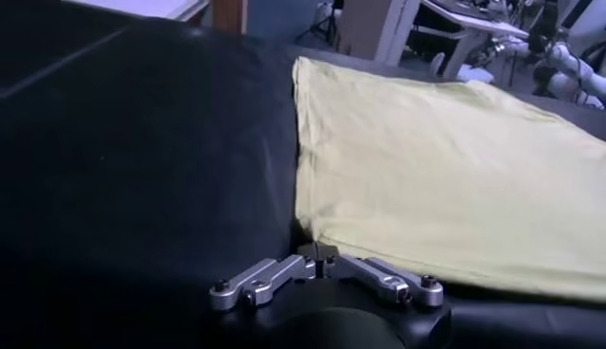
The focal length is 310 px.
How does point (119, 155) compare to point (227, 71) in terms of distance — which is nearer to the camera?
point (119, 155)

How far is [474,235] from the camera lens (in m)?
0.316

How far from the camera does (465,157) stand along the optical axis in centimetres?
43.5

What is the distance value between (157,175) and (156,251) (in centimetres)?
8.9

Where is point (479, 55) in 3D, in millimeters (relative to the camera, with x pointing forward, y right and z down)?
(2172, 1242, -841)

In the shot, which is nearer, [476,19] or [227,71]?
[227,71]

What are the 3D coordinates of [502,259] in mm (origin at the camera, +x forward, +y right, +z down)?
(297, 192, 81)

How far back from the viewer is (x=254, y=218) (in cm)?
28.9

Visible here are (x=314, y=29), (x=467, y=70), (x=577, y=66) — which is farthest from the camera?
(x=314, y=29)

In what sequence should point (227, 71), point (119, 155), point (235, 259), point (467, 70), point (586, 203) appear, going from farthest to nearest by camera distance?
point (467, 70) → point (227, 71) → point (586, 203) → point (119, 155) → point (235, 259)

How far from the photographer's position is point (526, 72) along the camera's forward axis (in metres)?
3.927

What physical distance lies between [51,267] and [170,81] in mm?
311

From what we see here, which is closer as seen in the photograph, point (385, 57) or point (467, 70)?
point (385, 57)

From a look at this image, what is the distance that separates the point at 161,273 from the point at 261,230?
87mm

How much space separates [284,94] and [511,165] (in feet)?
1.149

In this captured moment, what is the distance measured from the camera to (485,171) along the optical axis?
1.372ft

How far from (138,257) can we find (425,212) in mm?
276

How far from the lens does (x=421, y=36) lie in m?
3.810

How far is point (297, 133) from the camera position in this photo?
1.356ft

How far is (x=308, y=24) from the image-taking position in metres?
3.882

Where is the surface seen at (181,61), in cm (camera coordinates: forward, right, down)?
(51.0, -20.1, -18.7)

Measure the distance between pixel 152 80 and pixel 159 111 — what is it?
0.286ft

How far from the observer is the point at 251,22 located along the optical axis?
3.528 meters
